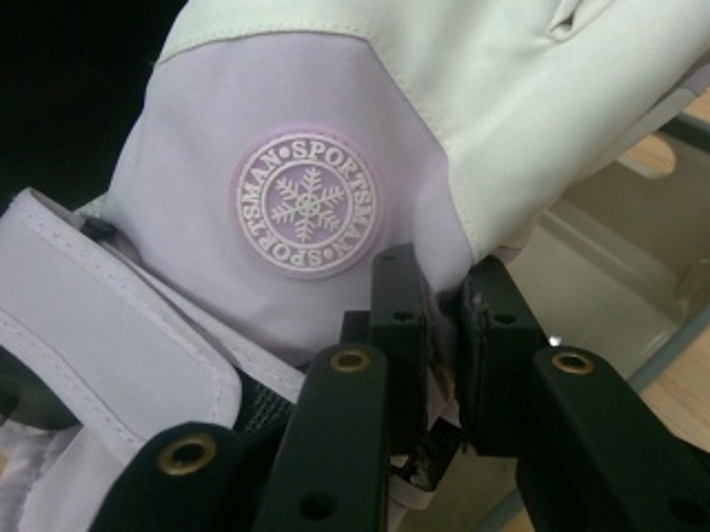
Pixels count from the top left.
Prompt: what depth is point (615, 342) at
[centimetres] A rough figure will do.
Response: around 23 cm

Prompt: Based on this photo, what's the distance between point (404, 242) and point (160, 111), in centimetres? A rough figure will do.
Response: around 5 cm

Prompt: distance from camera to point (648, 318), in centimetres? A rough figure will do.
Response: around 24 cm

